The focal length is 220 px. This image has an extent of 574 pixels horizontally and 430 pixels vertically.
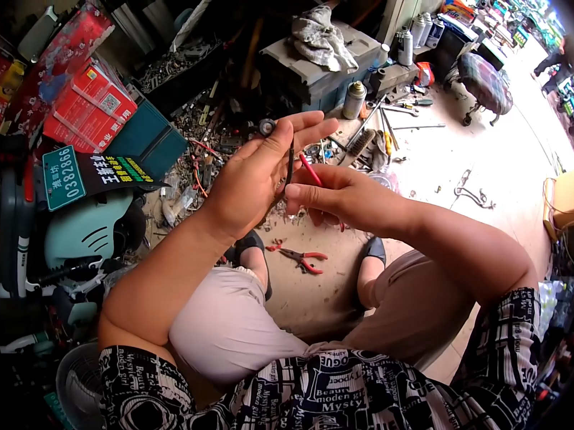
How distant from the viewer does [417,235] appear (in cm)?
19.5

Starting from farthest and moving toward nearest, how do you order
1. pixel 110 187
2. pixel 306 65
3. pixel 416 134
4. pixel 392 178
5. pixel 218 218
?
pixel 416 134 → pixel 392 178 → pixel 306 65 → pixel 110 187 → pixel 218 218

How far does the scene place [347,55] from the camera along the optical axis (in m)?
0.460

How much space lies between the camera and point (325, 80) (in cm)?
50.2

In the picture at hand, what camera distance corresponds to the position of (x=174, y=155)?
73.6 centimetres

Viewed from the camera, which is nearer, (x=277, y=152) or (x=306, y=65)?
(x=277, y=152)

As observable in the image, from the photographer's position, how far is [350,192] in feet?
0.659

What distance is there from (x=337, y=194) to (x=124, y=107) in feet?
1.779

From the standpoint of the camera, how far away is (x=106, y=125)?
38.0cm

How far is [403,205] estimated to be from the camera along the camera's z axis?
192mm

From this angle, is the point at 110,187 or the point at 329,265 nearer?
the point at 110,187

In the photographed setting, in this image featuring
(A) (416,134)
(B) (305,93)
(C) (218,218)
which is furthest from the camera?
(A) (416,134)

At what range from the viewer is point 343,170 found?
217mm

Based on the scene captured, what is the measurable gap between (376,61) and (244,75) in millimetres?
497

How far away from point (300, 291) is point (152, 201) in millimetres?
651

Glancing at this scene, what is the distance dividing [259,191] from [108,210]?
0.502m

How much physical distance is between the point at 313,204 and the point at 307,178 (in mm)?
40

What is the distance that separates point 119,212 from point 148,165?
25.0 cm

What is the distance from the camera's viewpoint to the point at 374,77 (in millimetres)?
641

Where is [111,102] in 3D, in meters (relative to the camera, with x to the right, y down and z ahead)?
(-0.411, -0.262, 0.343)

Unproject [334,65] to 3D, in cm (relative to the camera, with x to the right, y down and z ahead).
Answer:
(12.6, -38.4, 46.5)

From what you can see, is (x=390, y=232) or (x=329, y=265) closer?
(x=390, y=232)

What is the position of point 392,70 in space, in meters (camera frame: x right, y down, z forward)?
(0.400, -0.529, 0.622)
